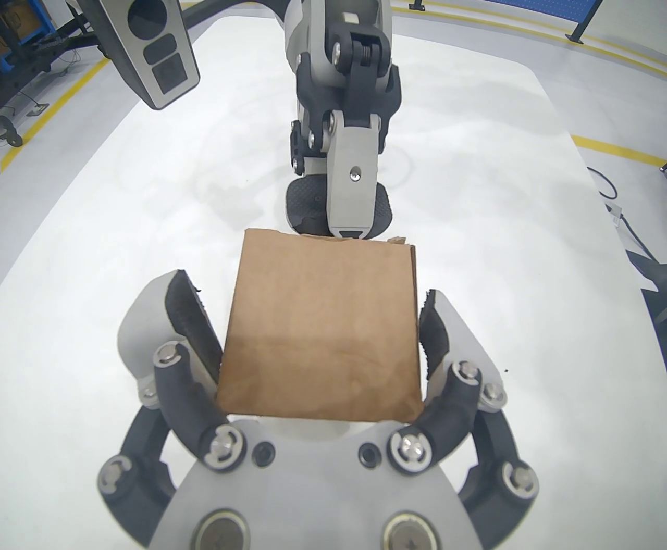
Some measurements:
**Question:** How wide do my fingers need to spread to hold the carton (centimeters)? Digits only.
**Answer:** 8.0

